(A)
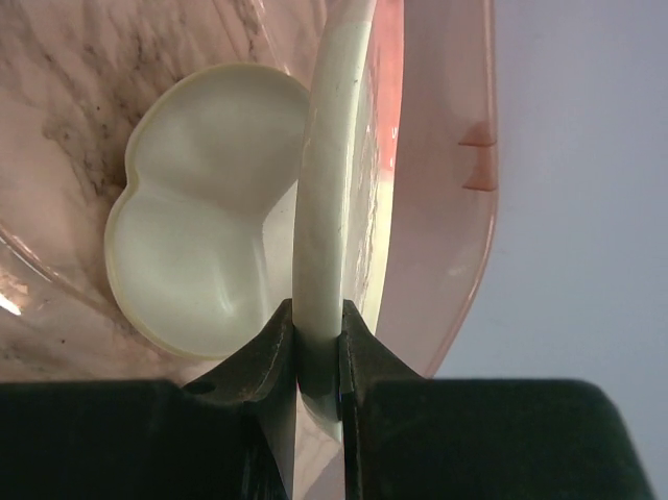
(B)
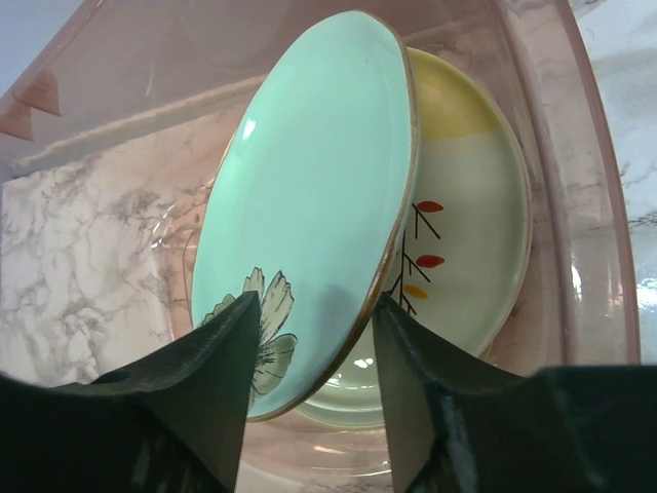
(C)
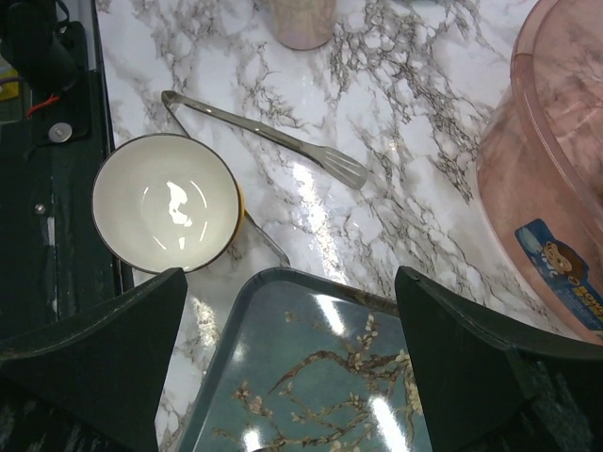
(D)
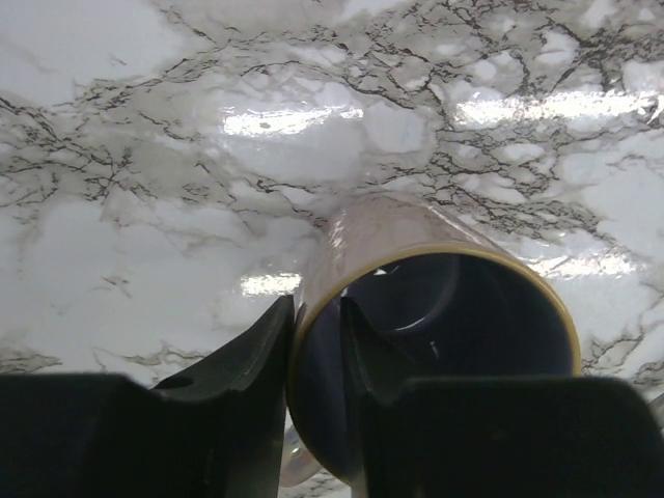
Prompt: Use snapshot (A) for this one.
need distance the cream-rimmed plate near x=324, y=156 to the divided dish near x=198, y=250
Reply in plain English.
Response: I get 18.2 centimeters.

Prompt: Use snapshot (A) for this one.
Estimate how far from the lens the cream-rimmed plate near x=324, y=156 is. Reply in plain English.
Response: I'd say 10.2 centimeters.

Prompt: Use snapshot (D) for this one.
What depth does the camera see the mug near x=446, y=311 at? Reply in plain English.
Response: Somewhere near 21.2 centimeters.

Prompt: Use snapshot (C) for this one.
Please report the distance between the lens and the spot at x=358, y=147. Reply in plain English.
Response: Roughly 44.2 centimeters from the viewpoint.

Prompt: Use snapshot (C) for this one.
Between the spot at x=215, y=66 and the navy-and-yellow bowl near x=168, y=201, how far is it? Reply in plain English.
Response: approx 27.0 centimeters

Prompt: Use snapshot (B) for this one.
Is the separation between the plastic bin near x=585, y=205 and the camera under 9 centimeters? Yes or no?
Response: no

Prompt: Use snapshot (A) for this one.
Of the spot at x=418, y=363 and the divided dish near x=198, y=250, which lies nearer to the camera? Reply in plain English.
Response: The divided dish near x=198, y=250 is closer to the camera.

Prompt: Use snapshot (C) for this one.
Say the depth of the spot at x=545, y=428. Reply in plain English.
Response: Roughly 6.1 centimeters from the viewpoint.

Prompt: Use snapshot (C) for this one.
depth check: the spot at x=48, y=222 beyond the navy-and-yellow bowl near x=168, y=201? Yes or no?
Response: yes

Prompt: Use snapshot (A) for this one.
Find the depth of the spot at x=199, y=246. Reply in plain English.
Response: It's 26.1 centimeters away.

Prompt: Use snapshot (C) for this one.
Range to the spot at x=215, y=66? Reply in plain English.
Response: Approximately 49.2 centimeters.

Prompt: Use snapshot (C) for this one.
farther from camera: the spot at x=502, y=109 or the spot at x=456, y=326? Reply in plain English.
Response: The spot at x=502, y=109, by depth.

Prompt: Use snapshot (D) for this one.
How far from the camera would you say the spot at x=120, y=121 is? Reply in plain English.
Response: Roughly 20.8 centimeters.

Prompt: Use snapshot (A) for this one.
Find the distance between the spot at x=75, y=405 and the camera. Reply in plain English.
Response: The depth is 3.3 centimeters.

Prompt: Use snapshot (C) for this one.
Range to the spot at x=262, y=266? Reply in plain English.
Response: Its depth is about 39.5 centimeters.

